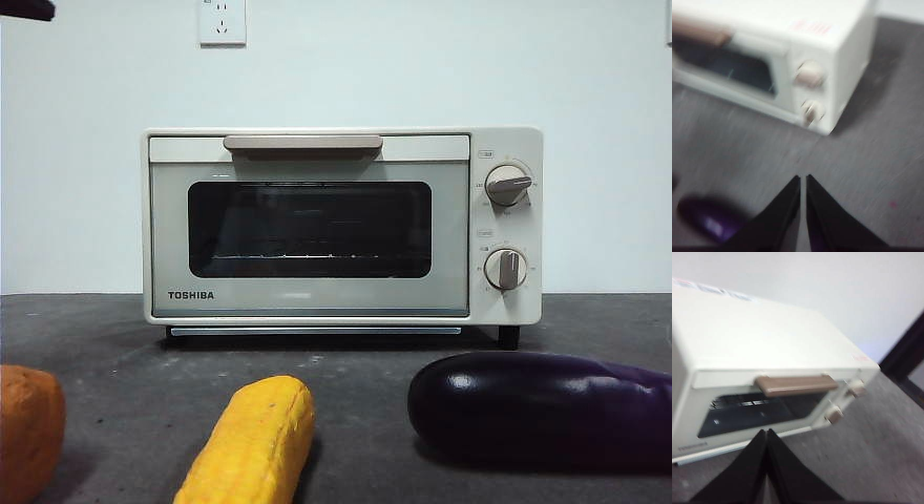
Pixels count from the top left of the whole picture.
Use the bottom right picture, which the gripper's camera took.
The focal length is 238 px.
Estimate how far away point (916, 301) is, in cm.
117.6
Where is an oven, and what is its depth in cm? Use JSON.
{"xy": [741, 357], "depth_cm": 27.1}
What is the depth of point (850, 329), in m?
1.12
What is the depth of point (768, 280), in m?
0.73
